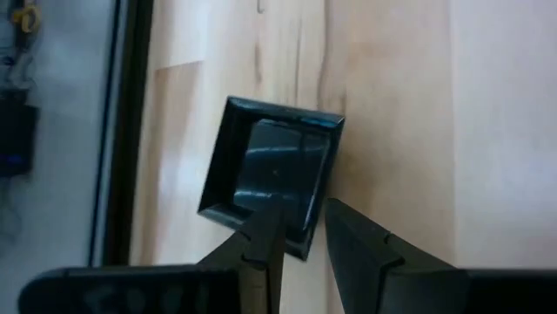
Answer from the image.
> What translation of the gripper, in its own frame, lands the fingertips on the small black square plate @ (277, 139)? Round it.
The TCP reaches the small black square plate after a tool-frame translation of 0.01 metres left, 0.02 metres up and 0.03 metres forward.
